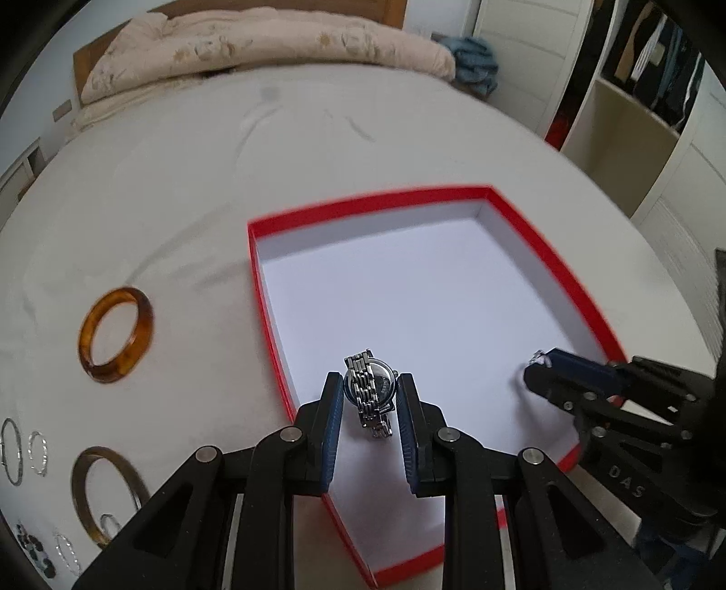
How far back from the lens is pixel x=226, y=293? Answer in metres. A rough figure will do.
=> Roughly 0.18 metres.
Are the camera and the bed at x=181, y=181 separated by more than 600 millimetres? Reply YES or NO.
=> NO.
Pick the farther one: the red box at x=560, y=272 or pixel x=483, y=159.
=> Pixel x=483, y=159.
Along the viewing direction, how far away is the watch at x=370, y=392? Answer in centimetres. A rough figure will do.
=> Roughly 12 centimetres.
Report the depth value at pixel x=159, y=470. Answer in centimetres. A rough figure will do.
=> Roughly 11 centimetres.
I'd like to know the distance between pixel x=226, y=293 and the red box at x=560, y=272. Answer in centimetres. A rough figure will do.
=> Roughly 24 centimetres.
